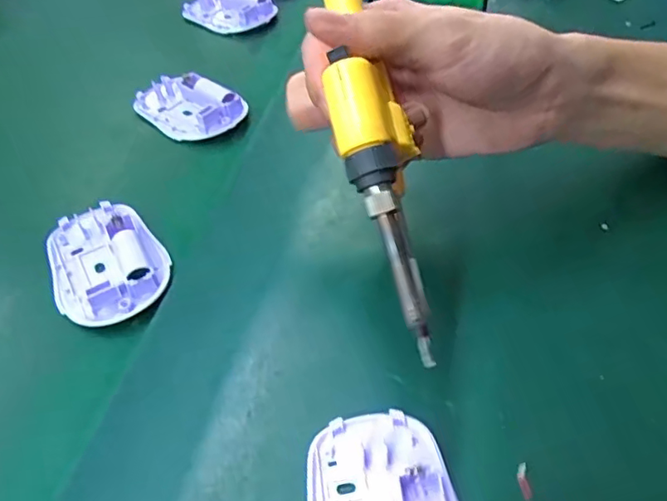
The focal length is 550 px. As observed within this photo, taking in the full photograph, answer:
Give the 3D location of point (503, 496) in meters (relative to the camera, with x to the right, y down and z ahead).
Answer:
(0.068, 0.099, 0.219)

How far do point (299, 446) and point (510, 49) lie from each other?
191 mm

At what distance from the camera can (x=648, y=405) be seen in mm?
239

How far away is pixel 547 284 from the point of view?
28.8 cm

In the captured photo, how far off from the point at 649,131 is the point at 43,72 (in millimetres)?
527

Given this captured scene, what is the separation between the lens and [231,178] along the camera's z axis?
1.171ft

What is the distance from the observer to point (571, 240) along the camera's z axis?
1.011ft

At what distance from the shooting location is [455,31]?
0.22 metres

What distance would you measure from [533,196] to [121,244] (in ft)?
0.80

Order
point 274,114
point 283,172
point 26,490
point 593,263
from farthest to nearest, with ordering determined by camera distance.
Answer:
point 26,490 > point 274,114 > point 283,172 > point 593,263

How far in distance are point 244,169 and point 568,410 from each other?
0.24 metres

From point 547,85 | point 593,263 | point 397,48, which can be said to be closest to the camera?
point 397,48

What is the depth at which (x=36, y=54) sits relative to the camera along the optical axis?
531 mm

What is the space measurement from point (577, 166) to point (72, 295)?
0.30m

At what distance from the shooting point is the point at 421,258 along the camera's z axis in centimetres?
29.8

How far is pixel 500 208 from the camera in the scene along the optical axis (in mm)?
322

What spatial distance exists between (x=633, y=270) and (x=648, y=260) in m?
0.01

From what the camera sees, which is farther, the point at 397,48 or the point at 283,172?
the point at 283,172

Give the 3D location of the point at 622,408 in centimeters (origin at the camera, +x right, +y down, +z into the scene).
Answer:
(12.6, 6.9, 23.9)

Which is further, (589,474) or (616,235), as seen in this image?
(616,235)

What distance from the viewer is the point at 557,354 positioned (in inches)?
10.08

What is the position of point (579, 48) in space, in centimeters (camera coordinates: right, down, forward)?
(11.2, -9.2, 24.9)

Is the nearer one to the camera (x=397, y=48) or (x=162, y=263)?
(x=397, y=48)
